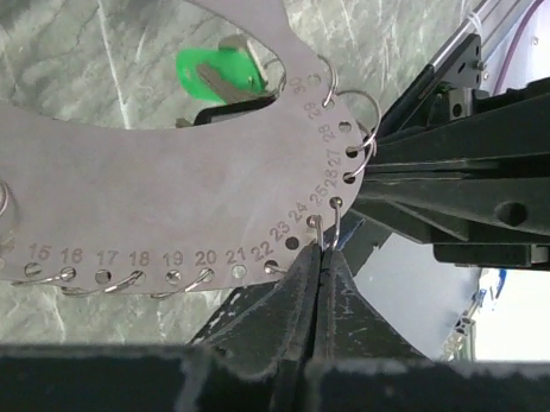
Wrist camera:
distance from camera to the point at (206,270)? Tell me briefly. 156 millimeters from the camera.
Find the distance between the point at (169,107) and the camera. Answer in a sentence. I'd estimate 269 millimeters.
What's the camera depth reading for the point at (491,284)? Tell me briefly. Maybe 844 millimeters.
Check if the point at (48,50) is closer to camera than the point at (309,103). no
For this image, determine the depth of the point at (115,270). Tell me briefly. 154 millimeters, roughly.
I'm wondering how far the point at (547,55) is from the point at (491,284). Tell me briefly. Straight line: 390 millimeters.
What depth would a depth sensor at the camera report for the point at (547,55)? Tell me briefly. Close to 660 millimeters.
